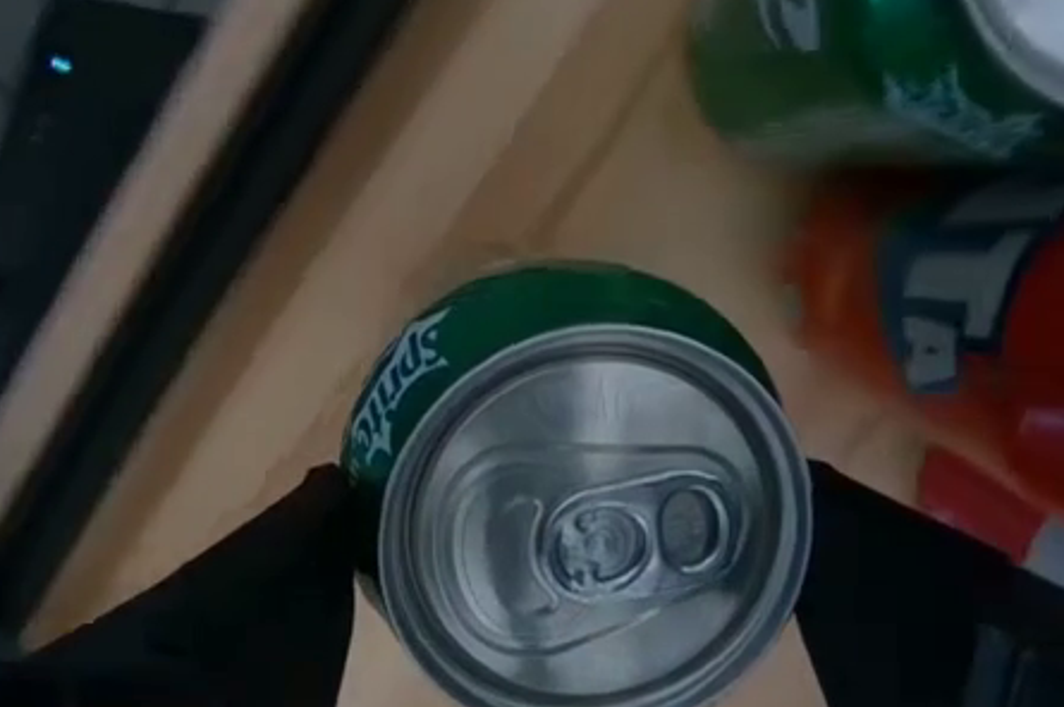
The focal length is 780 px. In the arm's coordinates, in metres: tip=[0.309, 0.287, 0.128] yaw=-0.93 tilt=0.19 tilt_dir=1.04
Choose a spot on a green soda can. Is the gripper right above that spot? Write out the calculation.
Green soda can: at (575, 462)
Spot straight below the gripper: (552, 507)
Error right in the picture ≈ 0.002 m
Error up in the picture ≈ 0.011 m
Picture right, in the arm's axes = (cos(yaw), sin(yaw)) = (cos(-0.93), sin(-0.93)) = (0.598, -0.802)
Picture up, in the arm's axes = (-sin(yaw), cos(yaw)) = (0.802, 0.598)
Move = error right × picture right + error up × picture up = 0.002 × (0.598, -0.802) + 0.011 × (0.802, 0.598) = (0.010, 0.005) m
New position = tip + move = (0.309, 0.287) + (0.010, 0.005) = (0.319, 0.292) m
Distance to move = √(0.010² + 0.005²) = 0.011 m
Lined up (within 0.02 m)? 0.011 < 0.02, so yes
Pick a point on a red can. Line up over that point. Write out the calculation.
Red can: at (1010, 297)
Spot straight below the gripper: (552, 507)
Error right in the picture ≈ 0.071 m
Error up in the picture ≈ 0.028 m
Picture right, in the arm's axes = (cos(yaw), sin(yaw)) = (cos(-0.93), sin(-0.93)) = (0.598, -0.802)
Picture up, in the arm's axes = (-sin(yaw), cos(yaw)) = (0.802, 0.598)
Move = error right × picture right + error up × picture up = 0.071 × (0.598, -0.802) + 0.028 × (0.802, 0.598) = (0.065, -0.040) m
New position = tip + move = (0.309, 0.287) + (0.065, -0.040) = (0.374, 0.247) m
Distance to move = √(0.065² + (-0.040)²) = 0.076 m
Lined up to begin with (within 0.02 m)? 0.076 ≥ 0.02, so no
